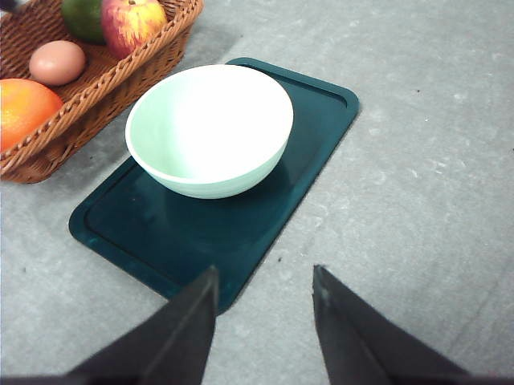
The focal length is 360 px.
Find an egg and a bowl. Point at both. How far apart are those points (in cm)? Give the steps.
Egg: pixel (58, 62), depth ≈ 38.5 cm
Bowl: pixel (207, 131), depth ≈ 34.1 cm
Offset across the image ≈ 18.3 cm
Depth offset = 38.5 - 34.1 = 4.4 cm
Total distance = √(offset across the image² + depth offset²) = √(18.3² + 4.4²) = 18.8 cm
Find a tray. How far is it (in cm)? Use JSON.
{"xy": [163, 236], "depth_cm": 30.0}
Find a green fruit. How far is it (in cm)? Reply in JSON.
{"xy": [81, 14], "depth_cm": 40.1}
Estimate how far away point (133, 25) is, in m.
0.36
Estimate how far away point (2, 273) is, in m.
0.29
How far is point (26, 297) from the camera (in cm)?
28.0
